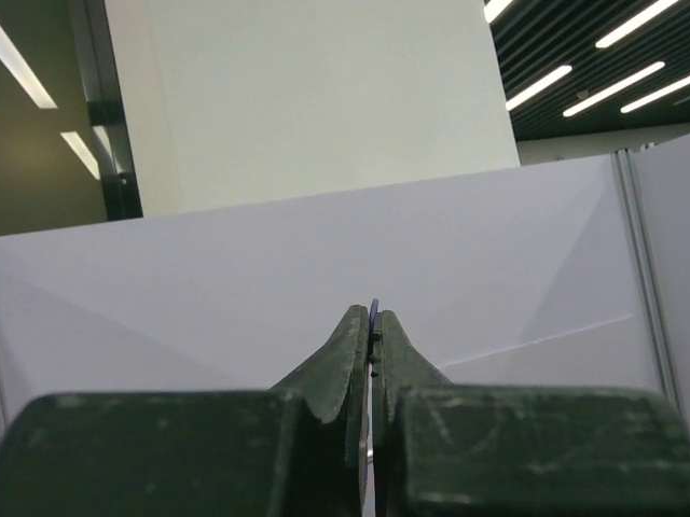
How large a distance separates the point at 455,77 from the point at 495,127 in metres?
0.186

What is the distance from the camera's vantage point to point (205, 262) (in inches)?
30.30

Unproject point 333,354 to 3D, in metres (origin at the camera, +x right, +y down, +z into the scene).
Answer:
(-0.002, 0.021, 0.103)

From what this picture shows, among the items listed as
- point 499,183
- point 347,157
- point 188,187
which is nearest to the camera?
point 499,183

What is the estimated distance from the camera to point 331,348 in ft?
0.355

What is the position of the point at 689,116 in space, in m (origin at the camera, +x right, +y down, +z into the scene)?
(3.087, -1.273, 3.946)

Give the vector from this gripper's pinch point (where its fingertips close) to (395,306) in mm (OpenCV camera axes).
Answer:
(82, 66, 672)

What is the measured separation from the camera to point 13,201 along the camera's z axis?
6.740 ft

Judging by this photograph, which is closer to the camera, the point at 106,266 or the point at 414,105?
the point at 106,266

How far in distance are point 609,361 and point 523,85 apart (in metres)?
2.876

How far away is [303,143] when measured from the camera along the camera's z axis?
1220mm

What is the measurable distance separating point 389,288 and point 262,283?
0.219 m

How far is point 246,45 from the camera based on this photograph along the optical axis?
1.210 meters

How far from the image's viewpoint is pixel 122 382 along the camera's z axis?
73.9 cm

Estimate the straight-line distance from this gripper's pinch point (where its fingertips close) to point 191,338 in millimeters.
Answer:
669

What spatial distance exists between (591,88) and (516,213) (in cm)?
326.4

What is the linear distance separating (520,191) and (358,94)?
0.578 metres

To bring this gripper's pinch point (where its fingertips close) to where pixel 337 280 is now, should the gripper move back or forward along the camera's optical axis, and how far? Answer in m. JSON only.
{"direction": "forward", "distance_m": 0.658}

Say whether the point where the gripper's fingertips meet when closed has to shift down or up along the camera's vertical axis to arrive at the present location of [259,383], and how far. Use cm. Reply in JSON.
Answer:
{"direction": "down", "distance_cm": 18.8}

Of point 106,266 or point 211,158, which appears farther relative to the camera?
point 211,158

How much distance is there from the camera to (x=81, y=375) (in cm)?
73.0

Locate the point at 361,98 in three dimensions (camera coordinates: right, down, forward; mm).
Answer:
(47, -432, 1258)

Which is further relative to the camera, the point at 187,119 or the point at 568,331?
the point at 187,119

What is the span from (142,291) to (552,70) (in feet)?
10.633

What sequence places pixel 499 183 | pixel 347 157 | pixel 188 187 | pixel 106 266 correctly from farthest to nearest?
pixel 347 157
pixel 188 187
pixel 499 183
pixel 106 266

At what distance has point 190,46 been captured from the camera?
118.9 centimetres

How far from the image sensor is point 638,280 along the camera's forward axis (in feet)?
3.006
